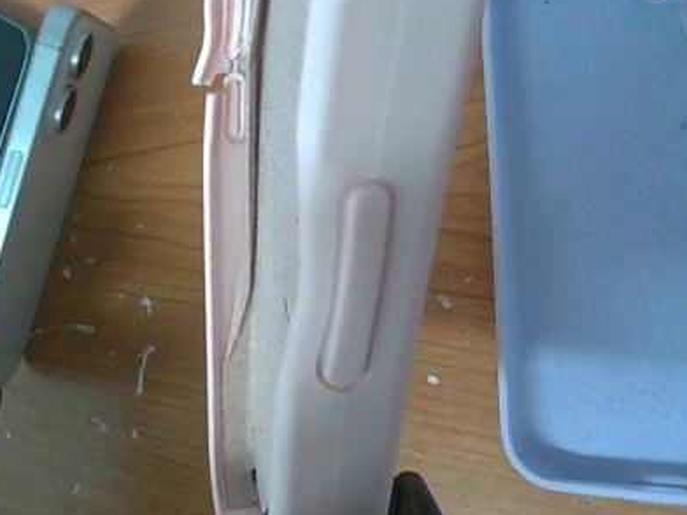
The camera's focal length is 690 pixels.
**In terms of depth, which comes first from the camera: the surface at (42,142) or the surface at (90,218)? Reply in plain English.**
It looks like the surface at (42,142) is nearer.

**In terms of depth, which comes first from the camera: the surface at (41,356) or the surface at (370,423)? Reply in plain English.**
It looks like the surface at (370,423) is nearer.

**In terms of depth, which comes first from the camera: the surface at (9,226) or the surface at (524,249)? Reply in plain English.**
It looks like the surface at (524,249) is nearer.

